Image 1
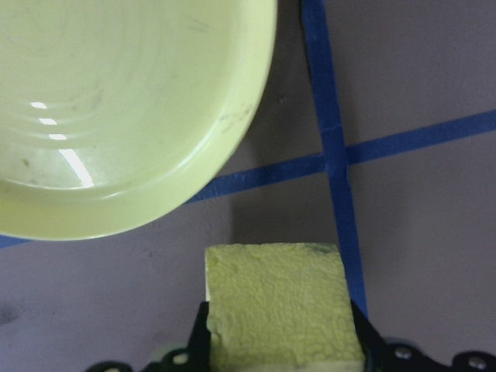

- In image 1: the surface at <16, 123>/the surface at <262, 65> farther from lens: the surface at <16, 123>
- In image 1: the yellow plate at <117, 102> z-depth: 153 mm
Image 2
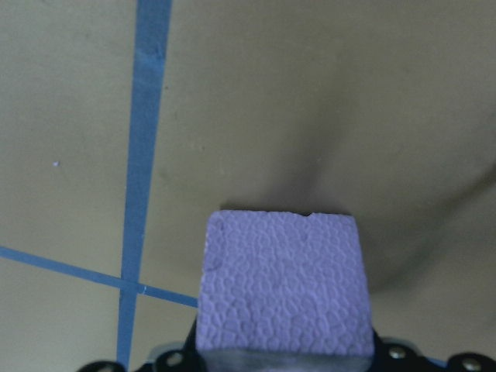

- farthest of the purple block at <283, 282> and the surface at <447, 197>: the surface at <447, 197>
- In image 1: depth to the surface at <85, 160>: 163 mm
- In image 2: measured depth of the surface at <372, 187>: 158 mm
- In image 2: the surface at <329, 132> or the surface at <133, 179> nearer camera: the surface at <329, 132>
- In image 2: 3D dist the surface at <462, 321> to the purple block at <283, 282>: 150 mm
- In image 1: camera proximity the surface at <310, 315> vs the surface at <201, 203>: the surface at <310, 315>
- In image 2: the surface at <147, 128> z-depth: 152 mm
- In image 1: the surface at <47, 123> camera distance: 157 mm
